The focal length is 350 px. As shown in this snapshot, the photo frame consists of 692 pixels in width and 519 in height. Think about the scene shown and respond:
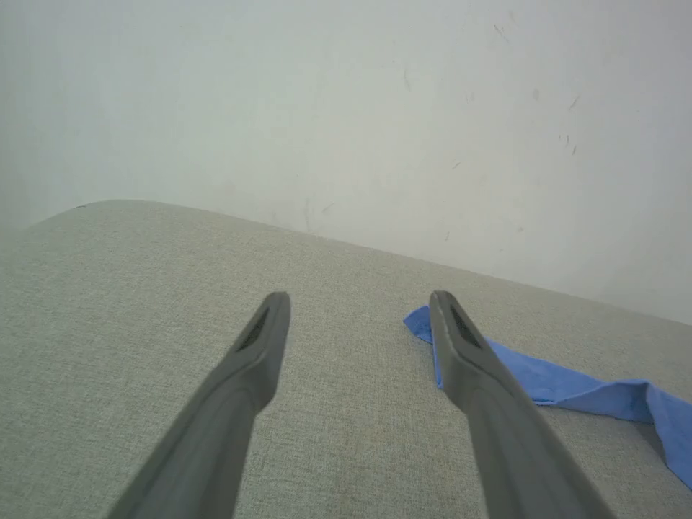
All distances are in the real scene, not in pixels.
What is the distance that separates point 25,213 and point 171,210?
17.65 inches

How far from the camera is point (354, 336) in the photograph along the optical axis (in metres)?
0.308

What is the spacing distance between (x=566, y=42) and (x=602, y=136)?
0.534 feet

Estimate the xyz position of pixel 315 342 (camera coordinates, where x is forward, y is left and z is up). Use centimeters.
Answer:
(29.5, 2.5, -6.8)

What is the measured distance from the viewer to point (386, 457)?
22.3 cm

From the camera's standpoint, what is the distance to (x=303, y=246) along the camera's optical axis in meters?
0.459

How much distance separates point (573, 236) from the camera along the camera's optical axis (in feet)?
2.062

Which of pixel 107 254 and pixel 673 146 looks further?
pixel 673 146

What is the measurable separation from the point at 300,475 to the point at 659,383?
14.48 inches

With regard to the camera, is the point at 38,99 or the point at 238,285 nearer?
the point at 238,285

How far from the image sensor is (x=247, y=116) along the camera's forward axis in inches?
23.28

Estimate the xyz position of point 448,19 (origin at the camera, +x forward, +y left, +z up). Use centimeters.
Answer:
(49.2, -14.8, 34.9)

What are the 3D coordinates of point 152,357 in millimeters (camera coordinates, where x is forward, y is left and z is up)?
(260, 136, -69)

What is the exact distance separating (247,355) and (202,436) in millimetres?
23

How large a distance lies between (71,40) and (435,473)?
765 mm

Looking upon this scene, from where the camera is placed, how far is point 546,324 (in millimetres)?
393

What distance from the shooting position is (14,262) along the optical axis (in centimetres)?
33.7

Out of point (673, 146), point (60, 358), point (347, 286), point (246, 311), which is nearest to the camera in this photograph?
point (60, 358)

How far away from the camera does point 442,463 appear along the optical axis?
0.224m

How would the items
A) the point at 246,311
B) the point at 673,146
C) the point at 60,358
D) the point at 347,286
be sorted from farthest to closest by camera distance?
the point at 673,146 → the point at 347,286 → the point at 246,311 → the point at 60,358

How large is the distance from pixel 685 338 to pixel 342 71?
63.1cm

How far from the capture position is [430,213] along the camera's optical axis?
639mm

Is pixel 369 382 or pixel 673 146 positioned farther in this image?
pixel 673 146
